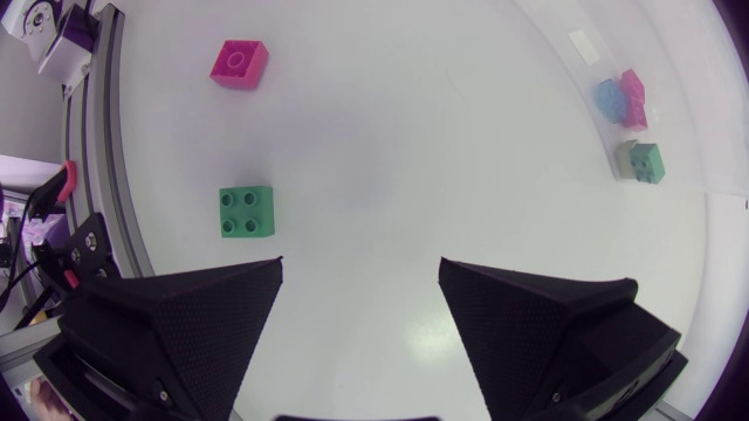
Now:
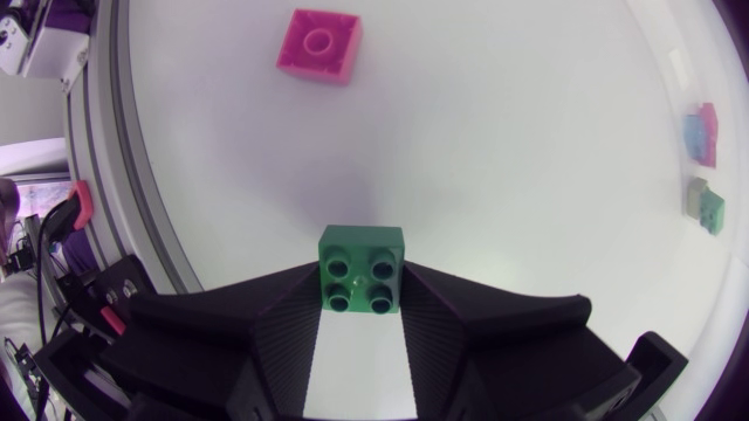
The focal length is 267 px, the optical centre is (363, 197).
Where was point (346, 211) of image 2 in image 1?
[251, 177]
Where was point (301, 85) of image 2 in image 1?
[227, 93]
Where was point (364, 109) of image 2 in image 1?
[265, 104]
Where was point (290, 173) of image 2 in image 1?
[215, 152]
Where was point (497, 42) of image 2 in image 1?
[366, 47]
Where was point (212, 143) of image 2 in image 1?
[167, 136]
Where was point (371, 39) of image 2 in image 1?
[274, 58]
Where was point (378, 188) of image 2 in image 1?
[273, 158]
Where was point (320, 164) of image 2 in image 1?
[234, 144]
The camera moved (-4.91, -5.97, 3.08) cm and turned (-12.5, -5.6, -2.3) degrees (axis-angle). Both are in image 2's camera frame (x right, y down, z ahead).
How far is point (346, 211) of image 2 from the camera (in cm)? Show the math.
Match in image 1: (251, 177)
Lens distortion: too large to triangulate
Depth ≈ 13.6 cm
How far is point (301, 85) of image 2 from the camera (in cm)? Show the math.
Match in image 1: (227, 93)
Lens distortion: too large to triangulate
Depth ≈ 12.6 cm
